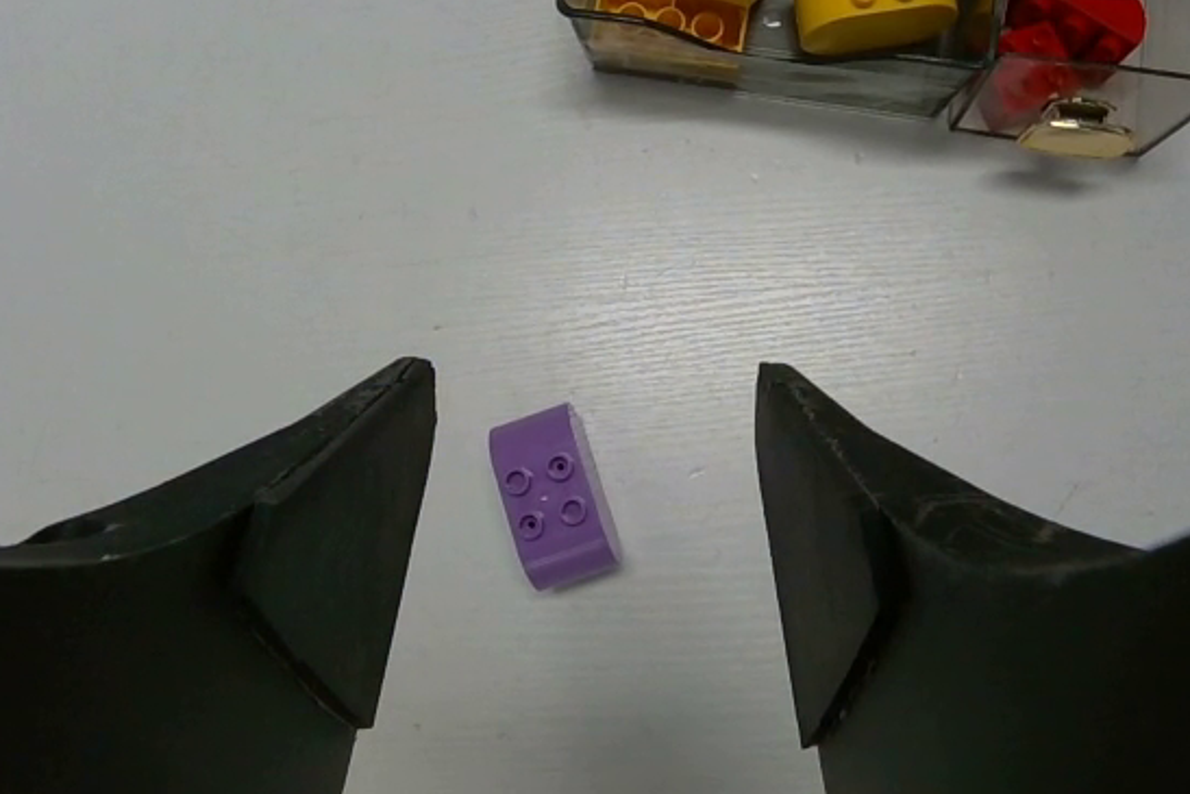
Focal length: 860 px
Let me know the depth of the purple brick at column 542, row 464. Around 30.5 cm
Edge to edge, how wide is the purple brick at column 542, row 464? Around 3.5 cm
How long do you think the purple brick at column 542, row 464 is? Around 5.9 cm
